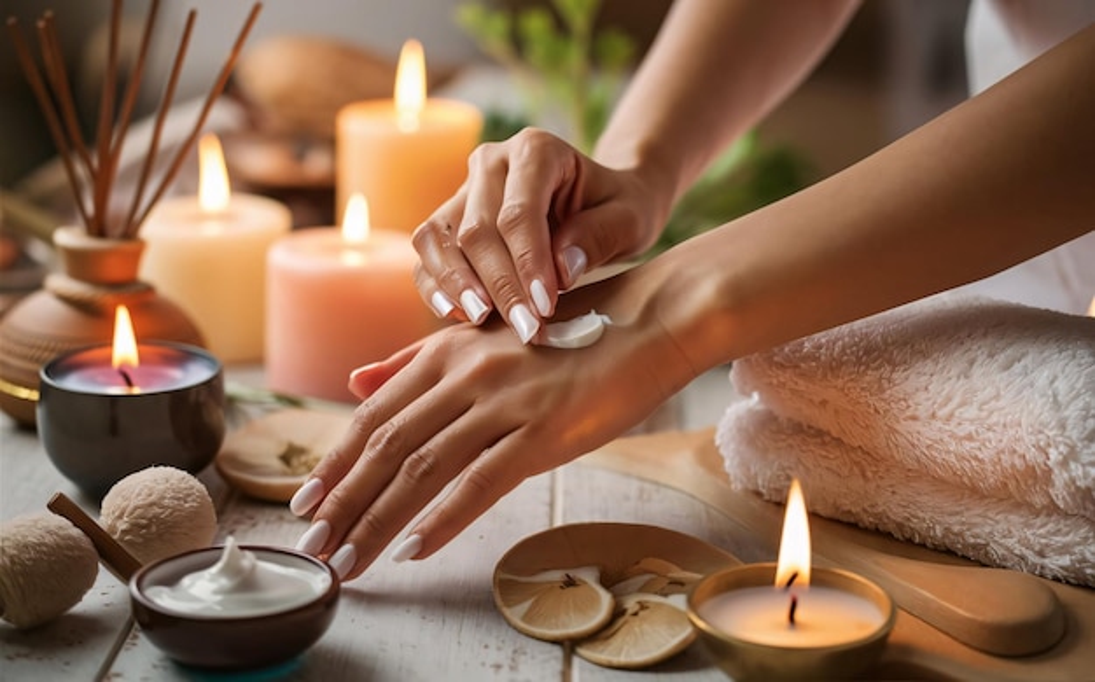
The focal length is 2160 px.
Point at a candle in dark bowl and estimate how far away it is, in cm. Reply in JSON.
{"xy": [130, 413], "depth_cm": 98.8}
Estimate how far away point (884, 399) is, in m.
0.95
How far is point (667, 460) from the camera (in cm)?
106.5
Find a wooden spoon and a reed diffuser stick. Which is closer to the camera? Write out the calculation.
Wooden spoon: pixel (861, 551), depth: about 95.0 cm
Reed diffuser stick: pixel (161, 119), depth: about 110.6 cm
Comparison: 95.0 < 110.6
Closer to the camera: wooden spoon
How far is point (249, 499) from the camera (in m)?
1.03
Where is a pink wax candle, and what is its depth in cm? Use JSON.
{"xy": [340, 305], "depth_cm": 116.0}
